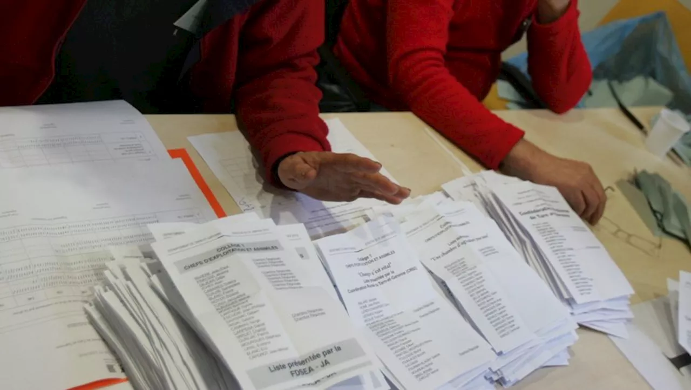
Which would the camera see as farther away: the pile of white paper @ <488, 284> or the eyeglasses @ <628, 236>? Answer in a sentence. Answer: Looking at the pile of white paper @ <488, 284> and the eyeglasses @ <628, 236>, the one further back is the eyeglasses.
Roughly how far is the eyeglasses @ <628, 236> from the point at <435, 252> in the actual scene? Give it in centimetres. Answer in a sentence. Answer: The eyeglasses @ <628, 236> and the point at <435, 252> sit about 30.2 cm from each other.
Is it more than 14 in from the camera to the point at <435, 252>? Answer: yes
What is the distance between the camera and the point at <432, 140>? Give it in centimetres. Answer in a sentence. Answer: Looking through the camera, the point at <432, 140> is about 106.5 cm away.
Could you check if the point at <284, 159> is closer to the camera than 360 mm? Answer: no
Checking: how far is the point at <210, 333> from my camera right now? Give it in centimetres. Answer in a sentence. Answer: The distance from the camera to the point at <210, 333> is 66.5 cm.
